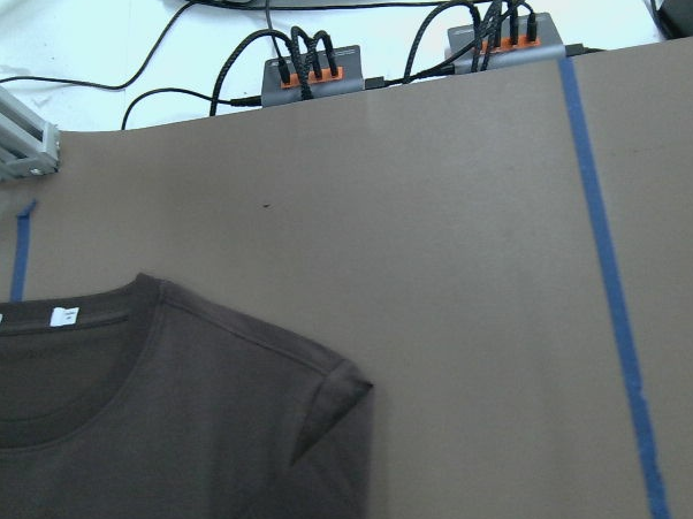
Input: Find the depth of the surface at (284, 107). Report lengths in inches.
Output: 16.0 inches
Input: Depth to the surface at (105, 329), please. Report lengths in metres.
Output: 0.377 metres
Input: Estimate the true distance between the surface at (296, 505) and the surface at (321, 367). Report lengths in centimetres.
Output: 8.4 centimetres
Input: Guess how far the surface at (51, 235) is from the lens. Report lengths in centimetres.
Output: 40.4 centimetres
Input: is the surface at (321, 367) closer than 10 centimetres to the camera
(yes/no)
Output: No
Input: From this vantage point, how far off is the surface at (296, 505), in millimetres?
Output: 326 millimetres
